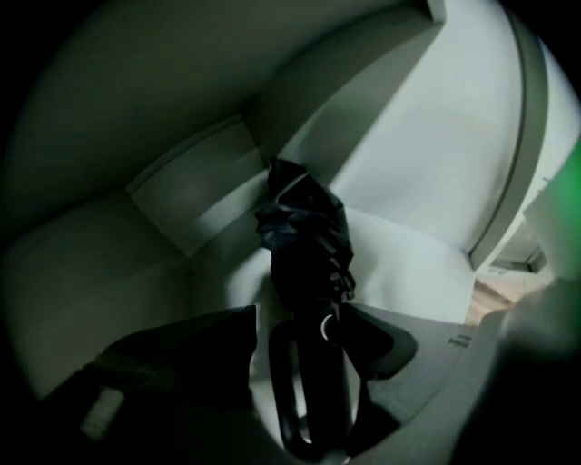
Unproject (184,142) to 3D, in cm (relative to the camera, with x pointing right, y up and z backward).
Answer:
(-19.3, 16.5, -18.1)

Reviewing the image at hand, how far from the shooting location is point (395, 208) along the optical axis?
13.6cm

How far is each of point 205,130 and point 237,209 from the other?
0.170 meters

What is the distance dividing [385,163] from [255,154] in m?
0.246

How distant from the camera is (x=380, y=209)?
150mm

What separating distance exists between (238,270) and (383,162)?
0.699 feet

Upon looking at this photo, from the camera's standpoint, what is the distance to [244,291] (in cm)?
14.3

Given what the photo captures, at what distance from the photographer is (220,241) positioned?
0.240 metres

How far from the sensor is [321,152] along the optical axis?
6.55 inches

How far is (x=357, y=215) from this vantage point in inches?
6.72

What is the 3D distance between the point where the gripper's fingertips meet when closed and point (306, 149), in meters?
0.191

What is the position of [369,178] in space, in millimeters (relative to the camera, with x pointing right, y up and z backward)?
(89, 64, -141)

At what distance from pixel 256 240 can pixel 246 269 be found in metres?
0.051

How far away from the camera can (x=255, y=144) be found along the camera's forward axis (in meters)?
0.256

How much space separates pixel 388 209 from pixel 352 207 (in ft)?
0.159

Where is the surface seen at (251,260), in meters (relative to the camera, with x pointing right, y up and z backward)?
(-0.055, -0.035, -0.176)

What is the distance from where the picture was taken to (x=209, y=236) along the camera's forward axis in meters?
0.257

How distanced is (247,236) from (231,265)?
0.056 metres

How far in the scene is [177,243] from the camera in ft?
0.733
